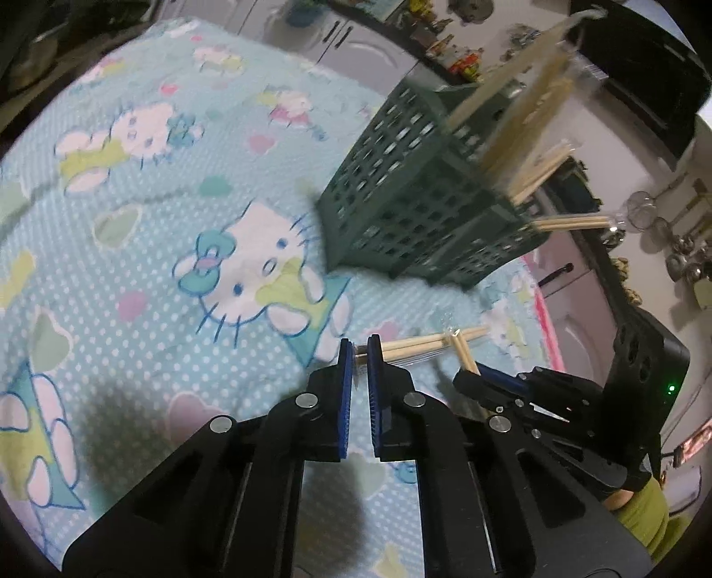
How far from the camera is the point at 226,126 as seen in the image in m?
0.193

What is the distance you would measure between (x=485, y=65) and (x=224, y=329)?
1.982 meters

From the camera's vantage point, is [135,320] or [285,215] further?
[285,215]

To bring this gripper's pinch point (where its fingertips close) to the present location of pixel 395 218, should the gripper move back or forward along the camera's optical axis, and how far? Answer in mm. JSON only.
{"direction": "forward", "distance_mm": 27}

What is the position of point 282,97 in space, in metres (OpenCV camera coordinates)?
(-0.090, -0.227, 0.271)

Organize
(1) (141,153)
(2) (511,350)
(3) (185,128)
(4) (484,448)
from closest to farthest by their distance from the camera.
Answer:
(4) (484,448), (1) (141,153), (3) (185,128), (2) (511,350)

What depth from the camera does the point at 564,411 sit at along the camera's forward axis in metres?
0.141

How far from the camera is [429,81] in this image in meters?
0.943

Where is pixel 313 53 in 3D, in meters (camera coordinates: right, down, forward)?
(-0.191, -1.040, 0.907)

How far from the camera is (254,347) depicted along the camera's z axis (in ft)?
0.420

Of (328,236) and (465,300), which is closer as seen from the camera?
(328,236)

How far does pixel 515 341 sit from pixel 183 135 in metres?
0.411

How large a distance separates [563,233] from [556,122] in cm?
56.5

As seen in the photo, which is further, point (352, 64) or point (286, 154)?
point (352, 64)

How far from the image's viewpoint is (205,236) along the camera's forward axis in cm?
14.0

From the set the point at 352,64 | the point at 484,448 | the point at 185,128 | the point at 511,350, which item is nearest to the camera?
the point at 484,448

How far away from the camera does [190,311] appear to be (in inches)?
4.59

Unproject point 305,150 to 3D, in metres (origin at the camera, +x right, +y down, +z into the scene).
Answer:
(-0.048, -0.127, 0.237)

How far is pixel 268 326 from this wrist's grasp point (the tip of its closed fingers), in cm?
4.8

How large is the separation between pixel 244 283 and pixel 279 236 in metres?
0.044

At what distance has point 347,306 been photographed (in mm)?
175

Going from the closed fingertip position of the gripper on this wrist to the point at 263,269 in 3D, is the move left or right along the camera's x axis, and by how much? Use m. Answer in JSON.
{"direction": "left", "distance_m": 0.053}

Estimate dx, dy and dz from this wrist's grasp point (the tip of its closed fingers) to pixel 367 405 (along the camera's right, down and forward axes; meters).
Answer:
(0.007, 0.036, 0.017)

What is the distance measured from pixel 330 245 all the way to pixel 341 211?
0.98 inches

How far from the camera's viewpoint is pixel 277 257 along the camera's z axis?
6.40 inches

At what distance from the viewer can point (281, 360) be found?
0.133 m

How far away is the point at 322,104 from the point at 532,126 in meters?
0.298
